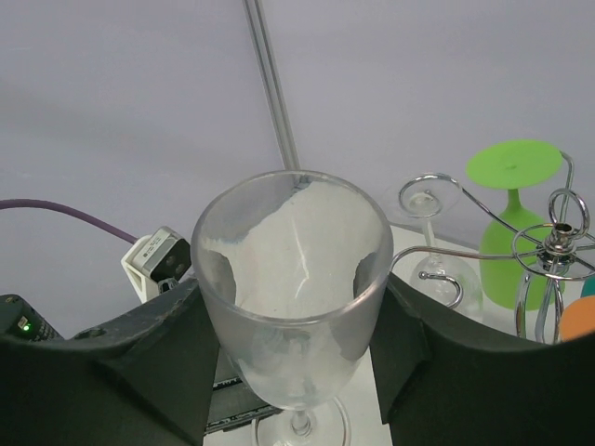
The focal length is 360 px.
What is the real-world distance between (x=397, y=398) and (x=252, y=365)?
0.041 m

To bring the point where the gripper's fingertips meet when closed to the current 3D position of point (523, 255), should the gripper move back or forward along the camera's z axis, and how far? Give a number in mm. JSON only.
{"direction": "forward", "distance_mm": 106}

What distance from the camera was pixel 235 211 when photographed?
4.36 inches

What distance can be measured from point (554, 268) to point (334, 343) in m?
0.222

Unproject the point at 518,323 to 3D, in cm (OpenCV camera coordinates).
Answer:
(20.7, 9.3, 33.8)

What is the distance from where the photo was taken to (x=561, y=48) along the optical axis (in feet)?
1.560

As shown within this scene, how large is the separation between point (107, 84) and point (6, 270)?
0.349 meters

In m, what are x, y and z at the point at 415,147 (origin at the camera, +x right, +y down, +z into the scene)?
(0.226, -0.152, 0.702)

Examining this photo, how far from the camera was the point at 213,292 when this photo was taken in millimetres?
91

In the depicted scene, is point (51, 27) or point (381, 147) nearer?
point (51, 27)

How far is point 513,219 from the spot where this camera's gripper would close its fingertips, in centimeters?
29.5

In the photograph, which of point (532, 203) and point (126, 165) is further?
point (126, 165)

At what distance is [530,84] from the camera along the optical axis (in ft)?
1.704

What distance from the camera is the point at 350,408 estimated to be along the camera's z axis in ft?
1.678

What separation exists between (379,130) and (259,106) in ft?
0.998

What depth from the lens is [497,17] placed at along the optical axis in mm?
502

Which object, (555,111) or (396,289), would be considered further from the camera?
(555,111)

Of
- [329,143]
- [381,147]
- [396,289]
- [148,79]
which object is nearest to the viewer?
[396,289]

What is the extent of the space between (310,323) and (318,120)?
79.5 cm

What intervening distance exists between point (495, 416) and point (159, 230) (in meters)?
0.290

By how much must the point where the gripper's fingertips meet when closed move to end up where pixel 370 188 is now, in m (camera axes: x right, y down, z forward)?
(0.168, -0.104, 0.691)

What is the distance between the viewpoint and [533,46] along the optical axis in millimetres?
494

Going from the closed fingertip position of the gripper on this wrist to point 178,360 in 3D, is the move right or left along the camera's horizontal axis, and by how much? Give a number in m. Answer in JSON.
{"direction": "left", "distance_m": 0.027}

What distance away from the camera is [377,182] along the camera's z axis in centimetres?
81.6

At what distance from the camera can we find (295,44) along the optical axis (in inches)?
29.88

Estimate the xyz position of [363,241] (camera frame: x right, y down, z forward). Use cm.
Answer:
(2.0, 0.5, 11.0)

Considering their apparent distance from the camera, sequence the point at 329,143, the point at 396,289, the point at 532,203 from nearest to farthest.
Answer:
the point at 396,289 < the point at 532,203 < the point at 329,143
